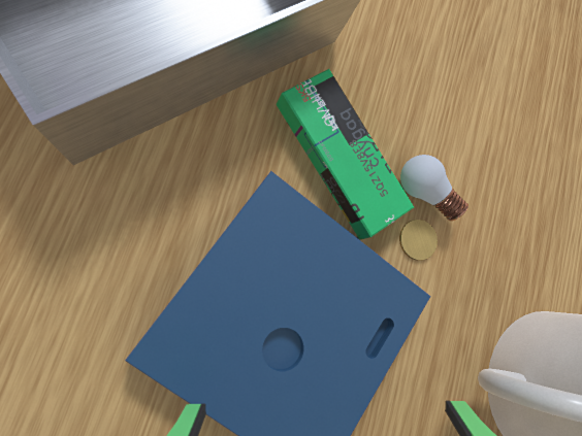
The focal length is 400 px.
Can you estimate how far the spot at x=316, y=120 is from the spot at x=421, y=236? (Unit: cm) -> 8.8
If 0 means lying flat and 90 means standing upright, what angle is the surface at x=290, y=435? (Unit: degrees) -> 0
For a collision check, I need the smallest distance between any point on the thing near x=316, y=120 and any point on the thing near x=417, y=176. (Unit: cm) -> 0.4
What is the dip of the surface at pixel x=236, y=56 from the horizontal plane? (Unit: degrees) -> 90
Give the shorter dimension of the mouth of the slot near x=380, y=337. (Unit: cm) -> 0.7
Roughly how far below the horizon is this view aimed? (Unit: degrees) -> 73
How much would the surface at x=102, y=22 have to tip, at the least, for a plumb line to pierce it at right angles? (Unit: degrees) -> 0
